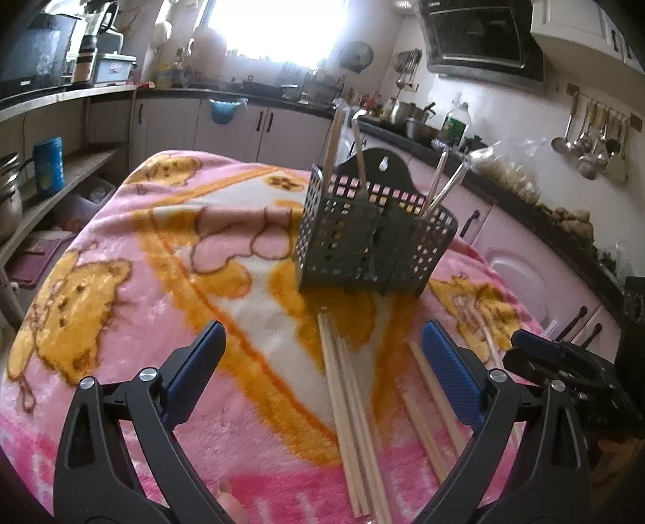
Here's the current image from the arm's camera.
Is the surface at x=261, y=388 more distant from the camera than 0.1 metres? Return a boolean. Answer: true
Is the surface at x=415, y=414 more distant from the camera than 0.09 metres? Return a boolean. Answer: true
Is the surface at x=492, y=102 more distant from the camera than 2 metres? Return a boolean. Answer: false
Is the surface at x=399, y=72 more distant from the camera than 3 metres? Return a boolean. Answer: false
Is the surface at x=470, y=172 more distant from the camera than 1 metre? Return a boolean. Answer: false
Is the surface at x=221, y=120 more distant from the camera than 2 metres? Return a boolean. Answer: false
